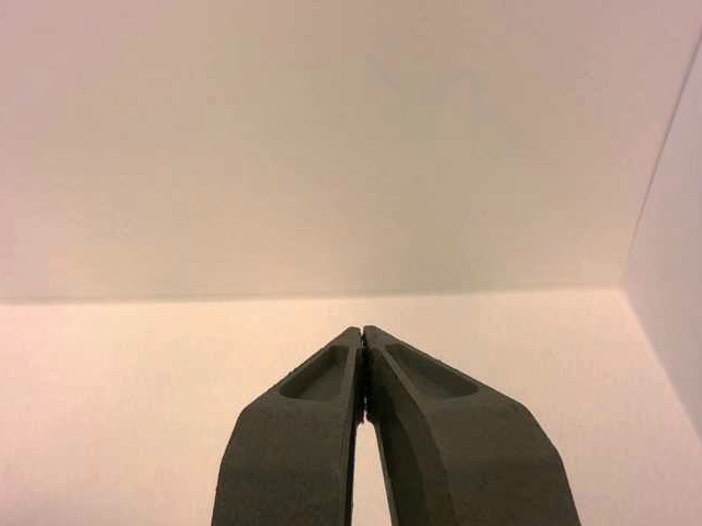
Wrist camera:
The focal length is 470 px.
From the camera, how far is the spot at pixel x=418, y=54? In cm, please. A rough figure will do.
Approximately 45 cm
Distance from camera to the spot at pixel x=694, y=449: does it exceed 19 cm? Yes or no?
Yes
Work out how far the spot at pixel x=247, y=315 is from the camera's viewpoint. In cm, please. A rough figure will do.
Approximately 64 cm
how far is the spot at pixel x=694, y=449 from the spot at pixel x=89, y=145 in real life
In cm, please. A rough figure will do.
Approximately 70 cm
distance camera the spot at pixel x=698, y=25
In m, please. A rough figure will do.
Approximately 0.44 m
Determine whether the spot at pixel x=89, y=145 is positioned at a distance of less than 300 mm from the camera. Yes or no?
No
